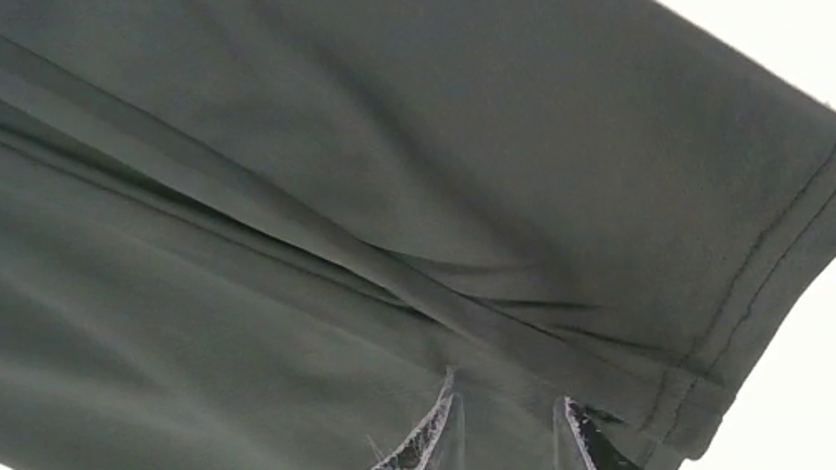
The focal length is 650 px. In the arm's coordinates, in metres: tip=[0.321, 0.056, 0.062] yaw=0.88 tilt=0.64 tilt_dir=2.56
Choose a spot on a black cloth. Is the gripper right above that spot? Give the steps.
Black cloth: pixel (312, 169)
Where the gripper would land: (521, 353)
Error right in the image ~ -0.061 m
Error up in the image ~ 0.055 m
Image right, in the arm's axes = (cos(yaw), sin(yaw)) = (cos(0.88), sin(0.88)) = (0.637, 0.771)
Image up, in the arm's axes = (-sin(yaw), cos(yaw)) = (-0.771, 0.637)
Move = error right * image right + error up * image up = -0.061 * (0.637, 0.771) + 0.055 * (-0.771, 0.637) = (-0.081, -0.012) m
Goal = tip + move = (0.321, 0.056) + (-0.081, -0.012) = (0.240, 0.044) m
Distance to move = sqrt((-0.081)**2 + (-0.012)**2) = 0.082 m
Lined up (within 0.02 m)? 0.082 >= 0.02, so no
